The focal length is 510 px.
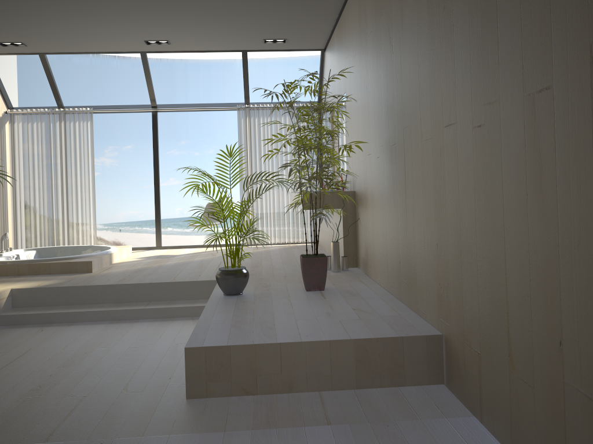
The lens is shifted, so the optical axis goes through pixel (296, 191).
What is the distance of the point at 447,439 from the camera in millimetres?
2116

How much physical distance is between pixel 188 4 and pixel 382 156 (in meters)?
2.77

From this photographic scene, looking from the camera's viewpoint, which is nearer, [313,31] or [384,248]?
[384,248]

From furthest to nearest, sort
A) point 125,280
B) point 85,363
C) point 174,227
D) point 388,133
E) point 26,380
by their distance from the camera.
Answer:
point 174,227
point 125,280
point 388,133
point 85,363
point 26,380

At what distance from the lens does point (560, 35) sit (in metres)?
1.58

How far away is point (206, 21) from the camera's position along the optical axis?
5827 mm

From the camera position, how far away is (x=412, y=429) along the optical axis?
221 cm

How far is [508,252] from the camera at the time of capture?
6.44 ft

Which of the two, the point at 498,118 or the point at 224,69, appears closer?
the point at 498,118

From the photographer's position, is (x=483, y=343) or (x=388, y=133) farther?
(x=388, y=133)

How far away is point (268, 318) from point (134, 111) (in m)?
5.21

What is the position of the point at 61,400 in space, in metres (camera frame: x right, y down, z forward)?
(-1.22, 1.09, 2.66)

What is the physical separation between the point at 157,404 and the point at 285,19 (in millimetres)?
4488

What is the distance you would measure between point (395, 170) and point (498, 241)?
5.16 ft

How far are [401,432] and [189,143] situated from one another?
16313mm

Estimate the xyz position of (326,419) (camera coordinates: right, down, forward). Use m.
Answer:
(0.14, 1.04, 2.34)

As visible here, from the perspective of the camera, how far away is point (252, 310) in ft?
11.2

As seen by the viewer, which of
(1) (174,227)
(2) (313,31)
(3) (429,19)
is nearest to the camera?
(3) (429,19)

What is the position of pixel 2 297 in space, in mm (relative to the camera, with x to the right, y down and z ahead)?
(-2526, 914, 4406)

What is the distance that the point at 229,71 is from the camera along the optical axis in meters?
17.9

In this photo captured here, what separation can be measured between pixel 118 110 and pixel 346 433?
635 cm

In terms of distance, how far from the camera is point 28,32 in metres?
6.01

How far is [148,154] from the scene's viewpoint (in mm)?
17373
